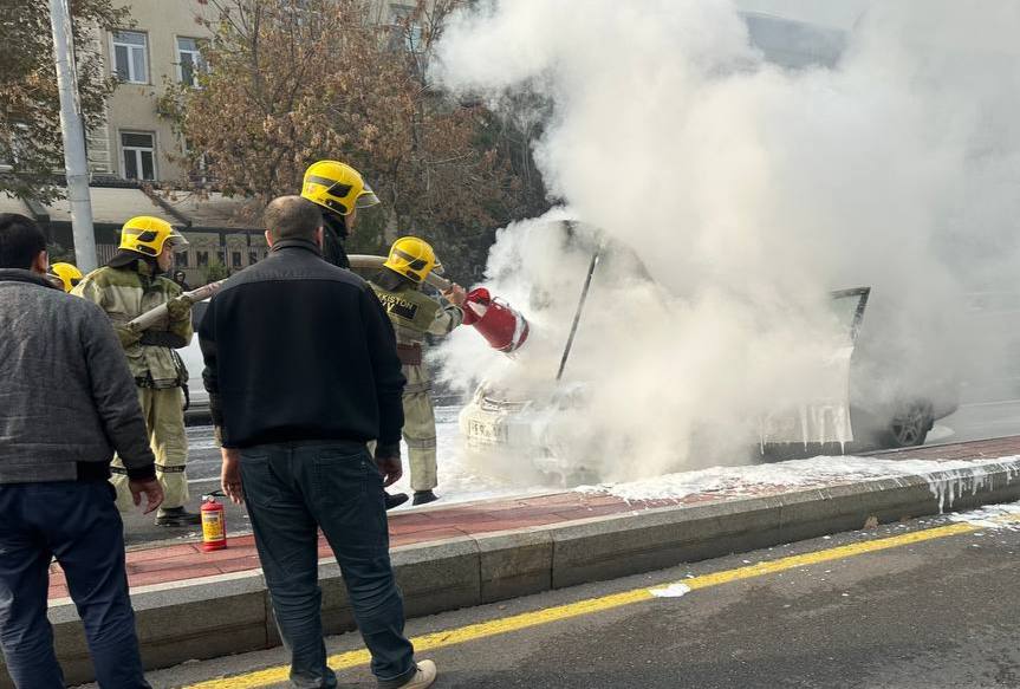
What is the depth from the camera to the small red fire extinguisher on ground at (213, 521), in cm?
402.3
